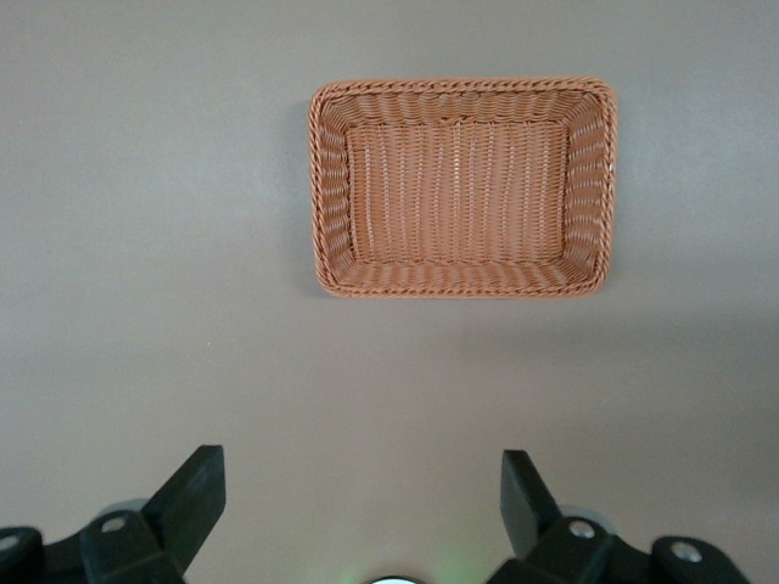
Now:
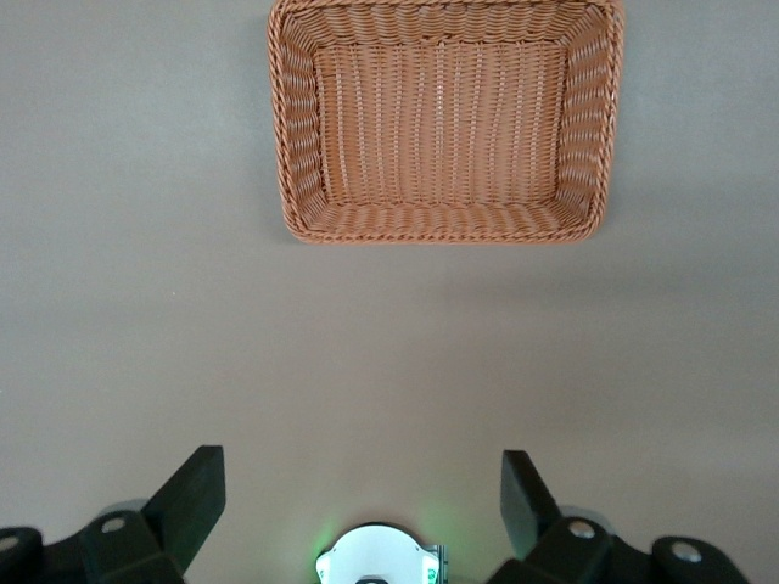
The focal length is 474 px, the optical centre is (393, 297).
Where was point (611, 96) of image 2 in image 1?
[609, 168]
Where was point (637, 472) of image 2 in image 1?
[655, 525]
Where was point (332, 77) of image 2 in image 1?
[362, 151]
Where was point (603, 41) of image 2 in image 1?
[599, 122]
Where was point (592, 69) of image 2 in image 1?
[590, 145]
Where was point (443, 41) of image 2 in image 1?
[459, 122]
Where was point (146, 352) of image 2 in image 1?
[179, 399]
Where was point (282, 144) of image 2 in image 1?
[318, 208]
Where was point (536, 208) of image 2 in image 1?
[545, 266]
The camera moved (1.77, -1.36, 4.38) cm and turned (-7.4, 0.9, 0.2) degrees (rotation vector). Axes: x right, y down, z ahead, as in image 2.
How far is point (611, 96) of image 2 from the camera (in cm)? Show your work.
In image 1: (609, 168)
Lens distortion: small
With the camera's turn undone = (609, 168) rotated by (7.4, -0.9, -0.2) degrees = (609, 100)
Shift in y = 100 − 96 = 4 px, too small to triangulate
Estimated depth ≈ 46.1 cm
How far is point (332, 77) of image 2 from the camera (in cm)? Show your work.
In image 1: (362, 151)
Lens distortion: small
With the camera's turn undone = (362, 151) rotated by (7.4, -0.9, -0.2) degrees = (352, 81)
Shift in x = 352 − 332 = 20 px
Pixels from centre = 352 − 393 = -41 px
Depth = (focal length × move right − pixels from centre × move ahead) / shift = (474 × 1.77 − (-41) × 4.38) / 20 = (838.98 − (-179.58)) / 20 = 1018.56 / 20 = 50.9 cm
